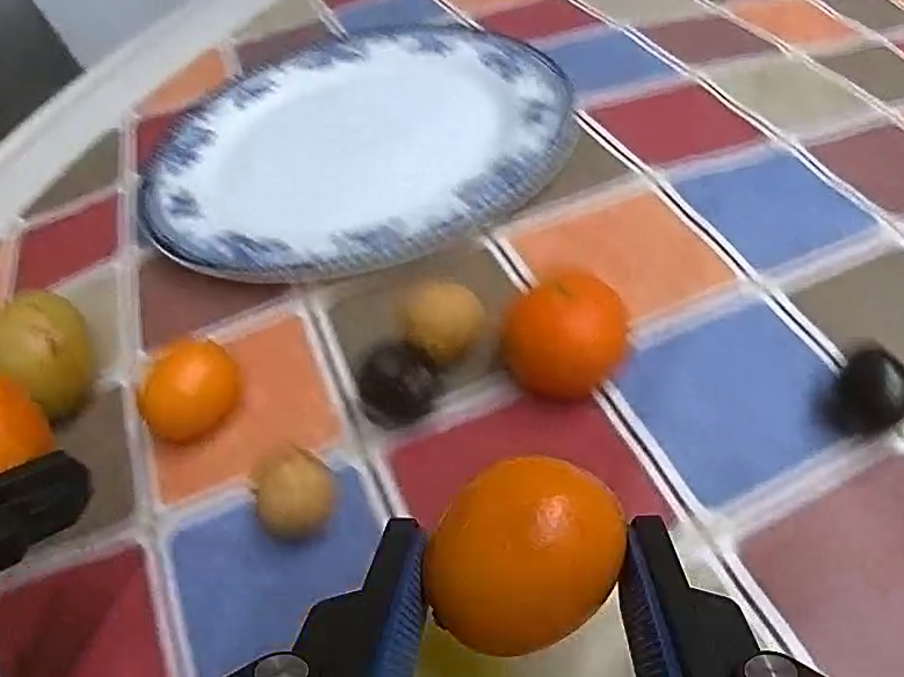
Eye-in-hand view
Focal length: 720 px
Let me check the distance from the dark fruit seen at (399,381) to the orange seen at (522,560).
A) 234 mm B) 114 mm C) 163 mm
B)
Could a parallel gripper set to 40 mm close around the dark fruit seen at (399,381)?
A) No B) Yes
B)
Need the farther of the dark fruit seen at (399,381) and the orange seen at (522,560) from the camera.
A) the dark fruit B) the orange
A)
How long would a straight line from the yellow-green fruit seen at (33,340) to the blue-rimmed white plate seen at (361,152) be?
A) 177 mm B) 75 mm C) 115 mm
A)
